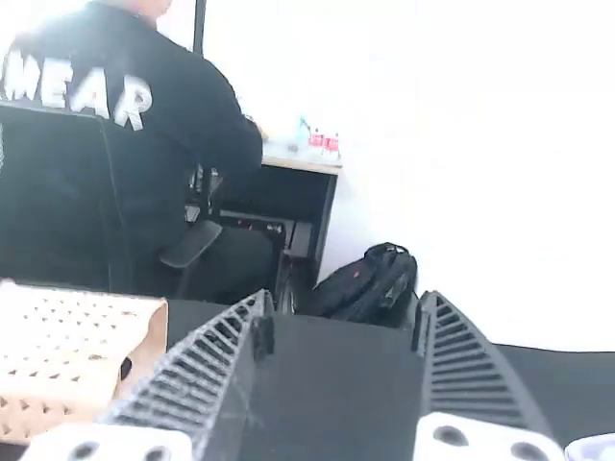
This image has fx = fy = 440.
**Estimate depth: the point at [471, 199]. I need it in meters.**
1.450 m.

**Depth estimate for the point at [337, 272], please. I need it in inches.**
61.1 in.

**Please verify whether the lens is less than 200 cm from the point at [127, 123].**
Yes.

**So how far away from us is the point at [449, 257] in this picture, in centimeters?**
152.5 cm.

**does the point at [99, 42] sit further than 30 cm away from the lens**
Yes.

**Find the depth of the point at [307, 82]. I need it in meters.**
1.400 m.

